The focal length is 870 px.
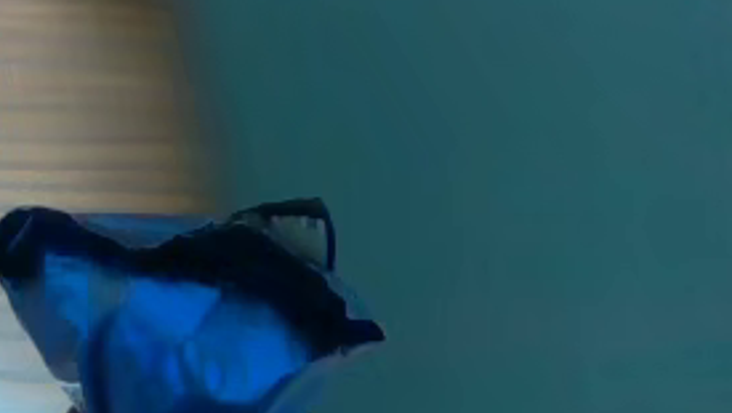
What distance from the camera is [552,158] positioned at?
211 mm

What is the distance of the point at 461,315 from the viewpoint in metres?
0.189

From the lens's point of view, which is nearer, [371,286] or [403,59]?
[371,286]

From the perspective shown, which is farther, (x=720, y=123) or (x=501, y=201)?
(x=720, y=123)

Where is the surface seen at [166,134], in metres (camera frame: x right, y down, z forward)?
(-0.053, -0.019, 0.223)

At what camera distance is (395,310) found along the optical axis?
184 millimetres

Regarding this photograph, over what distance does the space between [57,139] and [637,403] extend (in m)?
0.145

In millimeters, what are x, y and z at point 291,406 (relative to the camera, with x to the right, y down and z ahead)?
(-6, 16, 71)

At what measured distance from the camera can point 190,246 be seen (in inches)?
2.72

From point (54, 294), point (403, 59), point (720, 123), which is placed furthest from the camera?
point (720, 123)

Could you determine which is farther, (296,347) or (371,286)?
(371,286)

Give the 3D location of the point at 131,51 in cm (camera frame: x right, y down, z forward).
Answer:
(-6.0, -4.0, 21.6)

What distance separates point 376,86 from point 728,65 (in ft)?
0.315

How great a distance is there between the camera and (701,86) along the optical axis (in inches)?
9.20

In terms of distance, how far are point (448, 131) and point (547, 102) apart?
0.028 metres

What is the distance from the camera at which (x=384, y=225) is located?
0.622 feet

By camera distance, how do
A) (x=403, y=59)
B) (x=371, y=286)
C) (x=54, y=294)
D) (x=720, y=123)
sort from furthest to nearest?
(x=720, y=123) → (x=403, y=59) → (x=371, y=286) → (x=54, y=294)

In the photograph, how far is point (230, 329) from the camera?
2.71 inches

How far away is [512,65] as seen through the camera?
21.6 cm

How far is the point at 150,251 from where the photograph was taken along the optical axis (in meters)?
0.068

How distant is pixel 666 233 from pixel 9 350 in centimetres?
16.1

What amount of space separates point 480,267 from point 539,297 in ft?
0.046

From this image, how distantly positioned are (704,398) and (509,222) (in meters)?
0.054
